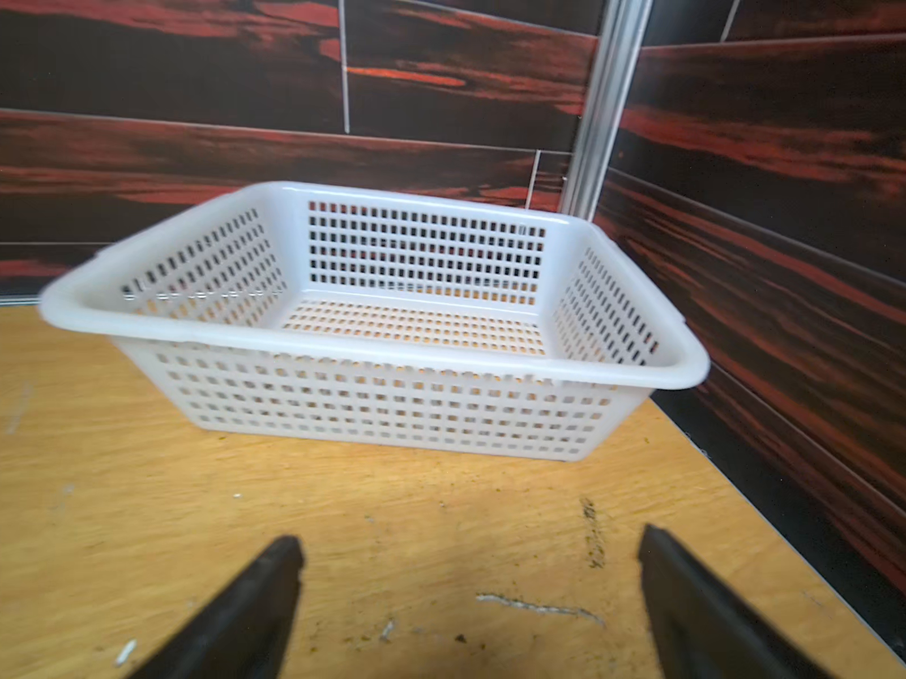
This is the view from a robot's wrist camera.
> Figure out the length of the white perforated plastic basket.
roughly 34.3 cm
